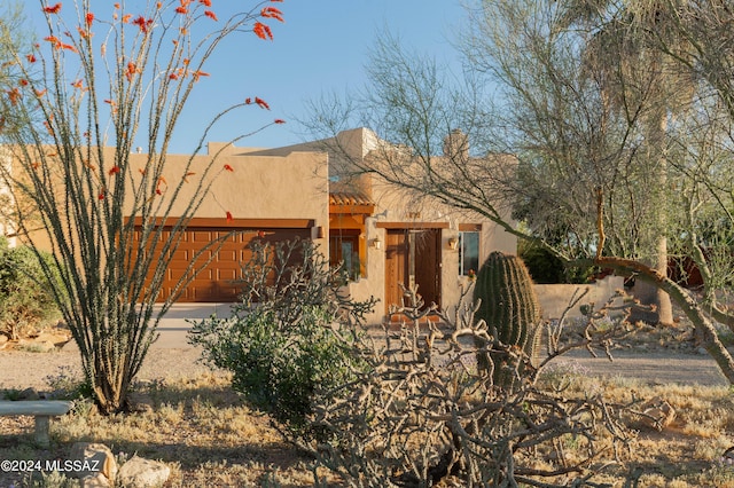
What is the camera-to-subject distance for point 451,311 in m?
14.4

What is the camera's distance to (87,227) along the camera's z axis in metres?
5.80

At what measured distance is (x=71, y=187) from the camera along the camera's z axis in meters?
5.81

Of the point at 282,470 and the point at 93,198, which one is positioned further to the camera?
the point at 93,198

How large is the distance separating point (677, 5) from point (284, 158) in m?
11.4

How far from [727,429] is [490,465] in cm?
413

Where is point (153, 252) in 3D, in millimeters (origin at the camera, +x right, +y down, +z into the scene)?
(-2018, 81, 6020)

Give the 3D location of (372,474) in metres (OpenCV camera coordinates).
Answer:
(0.02, 1.03, 2.84)

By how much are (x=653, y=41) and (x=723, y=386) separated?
4.85 metres

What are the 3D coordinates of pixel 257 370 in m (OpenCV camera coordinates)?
(-0.84, 0.97, 4.91)

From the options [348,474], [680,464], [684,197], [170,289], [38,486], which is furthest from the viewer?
[170,289]

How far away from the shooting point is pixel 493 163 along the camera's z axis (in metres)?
7.20

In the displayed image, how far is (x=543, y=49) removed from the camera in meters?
5.96

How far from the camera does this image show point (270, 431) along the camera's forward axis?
18.1ft

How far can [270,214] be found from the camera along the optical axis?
1549 cm

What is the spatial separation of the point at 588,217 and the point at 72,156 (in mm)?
4763

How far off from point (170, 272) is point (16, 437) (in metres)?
10.5

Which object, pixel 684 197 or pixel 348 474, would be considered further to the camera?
pixel 684 197

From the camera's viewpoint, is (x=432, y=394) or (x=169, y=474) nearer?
(x=432, y=394)

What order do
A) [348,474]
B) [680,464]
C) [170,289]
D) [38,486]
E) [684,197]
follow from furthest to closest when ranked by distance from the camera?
[170,289] > [684,197] > [680,464] > [38,486] > [348,474]

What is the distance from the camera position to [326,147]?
9398 millimetres

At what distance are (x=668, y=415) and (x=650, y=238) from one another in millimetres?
1915

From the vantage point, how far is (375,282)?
45.1ft
